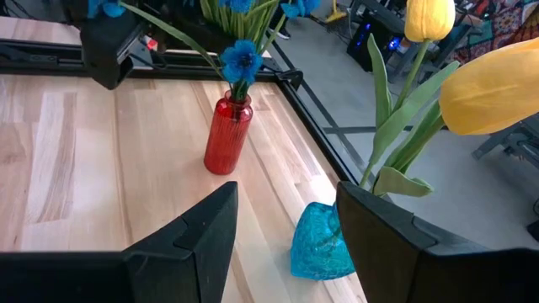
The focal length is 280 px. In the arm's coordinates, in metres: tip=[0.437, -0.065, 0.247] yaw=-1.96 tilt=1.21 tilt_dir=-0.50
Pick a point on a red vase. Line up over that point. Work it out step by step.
Red vase: at (228, 135)
Going straight down, the gripper lands: below the image
Error right in the image ≈ -0.021 m
Error up in the image ≈ 0.220 m
Image right, in the arm's axes = (cos(yaw), sin(yaw)) = (cos(-1.96), sin(-1.96)) = (-0.379, -0.925)
Image up, in the arm's axes = (-sin(yaw), cos(yaw)) = (0.925, -0.379)
Move = error right × image right + error up × image up = -0.021 × (-0.379, -0.925) + 0.220 × (0.925, -0.379) = (0.211, -0.064) m
Target = tip + move = (0.437, -0.065) + (0.211, -0.064) = (0.648, -0.129) m
Distance to move = √(0.211² + (-0.064)²) = 0.220 m
Lined up before the move (within 0.02 m)? 0.220 ≥ 0.02, so no
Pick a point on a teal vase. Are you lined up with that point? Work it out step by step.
Teal vase: at (320, 245)
Going straight down, the gripper lands: below the image
Error right in the image ≈ 0.096 m
Error up in the image ≈ 0.080 m
Image right, in the arm's axes = (cos(yaw), sin(yaw)) = (cos(-1.96), sin(-1.96)) = (-0.379, -0.925)
Image up, in the arm's axes = (-sin(yaw), cos(yaw)) = (0.925, -0.379)
Move = error right × image right + error up × image up = 0.096 × (-0.379, -0.925) + 0.080 × (0.925, -0.379) = (0.038, -0.119) m
Target = tip + move = (0.437, -0.065) + (0.038, -0.119) = (0.475, -0.184) m
Distance to move = √(0.038² + (-0.119)²) = 0.125 m
Lined up (within 0.02 m)? 0.125 ≥ 0.02, so no
